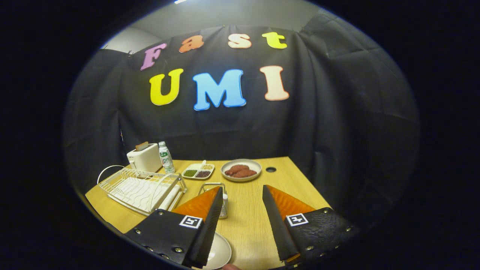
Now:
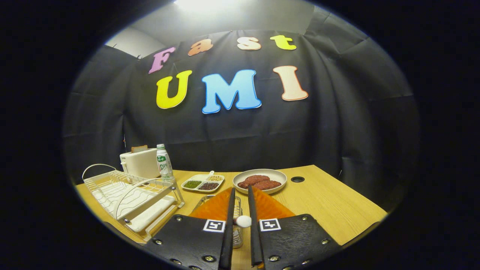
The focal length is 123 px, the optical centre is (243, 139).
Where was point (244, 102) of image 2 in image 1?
[231, 100]
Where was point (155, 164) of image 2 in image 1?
[158, 159]
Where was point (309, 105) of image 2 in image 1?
[291, 104]
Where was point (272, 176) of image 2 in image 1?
[251, 166]
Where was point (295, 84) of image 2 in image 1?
[278, 84]
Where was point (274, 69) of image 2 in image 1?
[261, 69]
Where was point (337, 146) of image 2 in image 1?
[312, 142]
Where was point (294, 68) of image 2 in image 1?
[280, 69]
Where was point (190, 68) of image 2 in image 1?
[181, 65]
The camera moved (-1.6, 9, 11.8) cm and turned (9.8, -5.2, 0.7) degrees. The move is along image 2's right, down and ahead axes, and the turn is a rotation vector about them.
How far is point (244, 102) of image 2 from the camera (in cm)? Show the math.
In image 1: (231, 100)
Lens distortion: too large to triangulate
Depth ≈ 66.1 cm
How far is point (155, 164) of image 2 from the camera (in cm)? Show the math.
In image 1: (158, 159)
Lens distortion: too large to triangulate
Depth ≈ 48.4 cm
